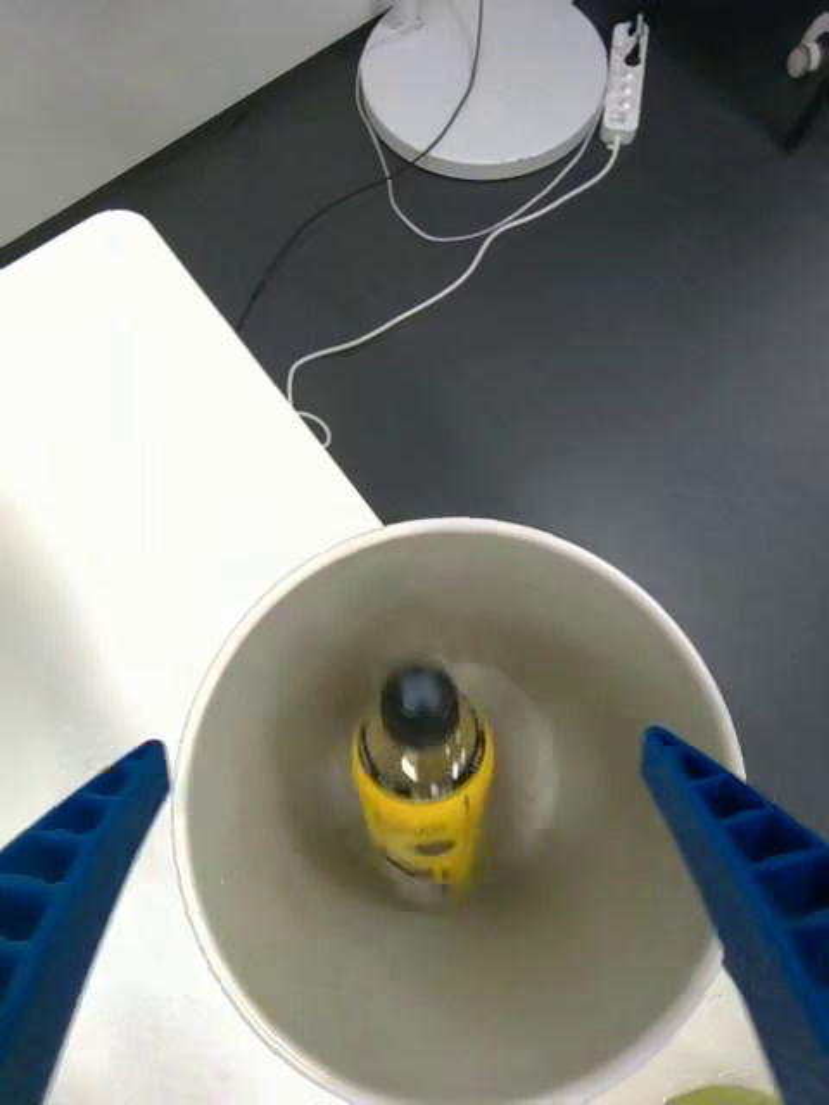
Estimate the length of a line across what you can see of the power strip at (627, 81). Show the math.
Real size ≈ 7.9 cm
Edge pixels: (609, 79), (643, 83)
Apparent size = sqrt((643 - 609)^2 + (83 - 79)^2) = 34 px
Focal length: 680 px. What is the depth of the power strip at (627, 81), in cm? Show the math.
Depth = focal length * real size / apparent size = 680 * 7.9 / 34 = 158.0 cm
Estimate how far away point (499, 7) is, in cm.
160.7
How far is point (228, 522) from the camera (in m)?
0.52
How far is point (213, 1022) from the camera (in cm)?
42.7
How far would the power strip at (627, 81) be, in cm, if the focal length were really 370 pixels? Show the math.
Depth = focal length * real size / apparent size = 370 * 7.9 / 34 = 86.0 cm
